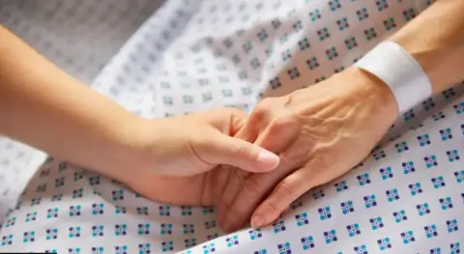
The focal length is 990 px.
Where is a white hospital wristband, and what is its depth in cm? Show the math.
Position in the image: (397, 73)
Edges: (372, 49), (424, 98)
Apparent span = √((424 - 372)² + (98 - 49)²) = 71 px
Real span ≈ 5.8 cm
Depth = focal length · real span / apparent span = 990 · 5.8 / 71 = 80.9 cm
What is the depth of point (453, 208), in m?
0.780
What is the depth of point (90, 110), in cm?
80.1
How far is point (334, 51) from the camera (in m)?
0.857
